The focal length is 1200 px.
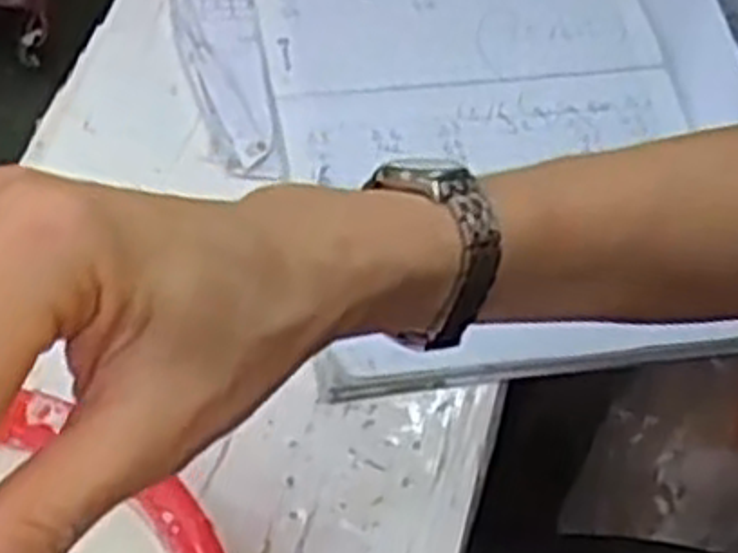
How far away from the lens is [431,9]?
2.067 ft

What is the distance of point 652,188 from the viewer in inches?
14.33

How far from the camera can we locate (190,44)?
1.963ft

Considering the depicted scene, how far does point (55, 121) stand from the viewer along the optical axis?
1.864 ft

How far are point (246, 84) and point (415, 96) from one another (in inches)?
3.27

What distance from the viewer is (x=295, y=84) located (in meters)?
0.587

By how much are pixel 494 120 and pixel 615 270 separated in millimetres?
236

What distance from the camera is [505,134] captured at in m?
0.588

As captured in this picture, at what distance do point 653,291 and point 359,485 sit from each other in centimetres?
17.1

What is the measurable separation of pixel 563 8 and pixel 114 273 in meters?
0.432

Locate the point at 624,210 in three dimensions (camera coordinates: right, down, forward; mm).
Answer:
(76, -20, 356)

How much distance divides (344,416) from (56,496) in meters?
0.262

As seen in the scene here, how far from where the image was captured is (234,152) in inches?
22.36

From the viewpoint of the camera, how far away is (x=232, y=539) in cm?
47.5

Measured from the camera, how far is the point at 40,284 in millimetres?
245

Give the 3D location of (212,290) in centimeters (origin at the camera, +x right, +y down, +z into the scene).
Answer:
(-3.5, 0.3, 26.7)

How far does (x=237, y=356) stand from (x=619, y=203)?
140 mm

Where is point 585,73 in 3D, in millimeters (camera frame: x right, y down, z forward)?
(110, -104, 611)
